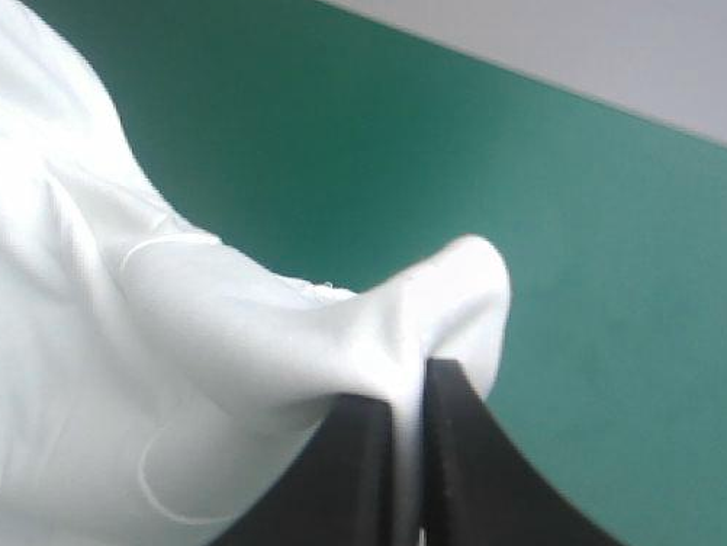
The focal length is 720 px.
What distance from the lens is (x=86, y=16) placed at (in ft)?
2.213

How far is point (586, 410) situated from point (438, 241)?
15.8cm

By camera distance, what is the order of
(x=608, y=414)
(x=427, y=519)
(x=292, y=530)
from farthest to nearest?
(x=608, y=414) > (x=427, y=519) > (x=292, y=530)

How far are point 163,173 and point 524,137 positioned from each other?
0.299 metres

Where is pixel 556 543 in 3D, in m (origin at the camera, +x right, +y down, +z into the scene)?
(0.018, 0.025, 0.070)

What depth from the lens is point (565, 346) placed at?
47.7 cm

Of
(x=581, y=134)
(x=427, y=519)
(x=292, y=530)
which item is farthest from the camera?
(x=581, y=134)

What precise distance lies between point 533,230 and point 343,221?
14.5 cm

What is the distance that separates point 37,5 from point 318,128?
31.3 centimetres

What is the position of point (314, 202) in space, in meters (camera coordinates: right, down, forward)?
(-0.038, -0.054, 0.547)

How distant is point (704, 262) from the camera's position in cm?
52.6

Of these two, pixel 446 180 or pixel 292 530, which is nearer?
pixel 292 530

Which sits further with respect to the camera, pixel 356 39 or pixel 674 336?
pixel 356 39

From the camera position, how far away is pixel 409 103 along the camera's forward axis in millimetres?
623

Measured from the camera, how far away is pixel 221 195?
21.54 inches

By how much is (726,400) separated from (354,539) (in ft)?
1.487

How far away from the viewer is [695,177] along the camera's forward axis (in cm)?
58.0

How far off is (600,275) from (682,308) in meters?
0.060

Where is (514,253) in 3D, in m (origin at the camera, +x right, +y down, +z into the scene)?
(0.111, -0.014, 0.524)

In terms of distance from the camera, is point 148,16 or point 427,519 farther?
point 148,16

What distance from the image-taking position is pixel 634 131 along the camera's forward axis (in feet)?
2.010

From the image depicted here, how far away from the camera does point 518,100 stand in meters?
0.633

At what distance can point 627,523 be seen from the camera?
409 mm
